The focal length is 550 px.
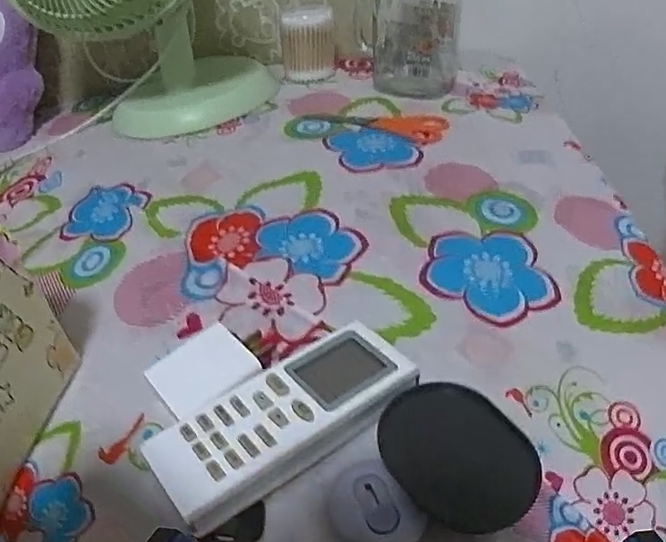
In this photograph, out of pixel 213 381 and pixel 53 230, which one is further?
pixel 53 230

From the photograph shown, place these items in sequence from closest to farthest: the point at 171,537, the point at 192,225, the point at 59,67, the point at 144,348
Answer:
the point at 171,537 < the point at 144,348 < the point at 192,225 < the point at 59,67

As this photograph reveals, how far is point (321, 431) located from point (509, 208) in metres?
0.221

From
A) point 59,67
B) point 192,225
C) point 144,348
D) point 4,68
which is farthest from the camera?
point 59,67

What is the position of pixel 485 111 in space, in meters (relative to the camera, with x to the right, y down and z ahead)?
(0.136, -0.153, 0.487)

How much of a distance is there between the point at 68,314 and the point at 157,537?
0.254 m

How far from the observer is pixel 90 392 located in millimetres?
268

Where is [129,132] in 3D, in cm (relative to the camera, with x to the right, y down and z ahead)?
(-19.9, -14.1, 50.4)

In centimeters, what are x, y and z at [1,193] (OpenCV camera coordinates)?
(-32.1, -9.1, 46.4)

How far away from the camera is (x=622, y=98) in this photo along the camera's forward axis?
64.6cm

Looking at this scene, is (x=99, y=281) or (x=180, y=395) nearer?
(x=180, y=395)

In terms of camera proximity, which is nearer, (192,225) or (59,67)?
(192,225)

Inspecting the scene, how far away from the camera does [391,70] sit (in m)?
0.498

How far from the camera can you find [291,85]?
559 mm

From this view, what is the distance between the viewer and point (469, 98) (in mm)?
509

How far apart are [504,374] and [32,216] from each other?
388mm

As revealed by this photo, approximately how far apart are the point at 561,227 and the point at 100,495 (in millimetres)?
314

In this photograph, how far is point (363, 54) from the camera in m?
0.617

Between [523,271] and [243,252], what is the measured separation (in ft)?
0.558

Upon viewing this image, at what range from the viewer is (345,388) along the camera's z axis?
0.230m

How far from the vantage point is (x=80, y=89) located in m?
0.624

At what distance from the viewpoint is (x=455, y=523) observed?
18.4cm

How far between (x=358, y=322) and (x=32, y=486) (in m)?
0.182
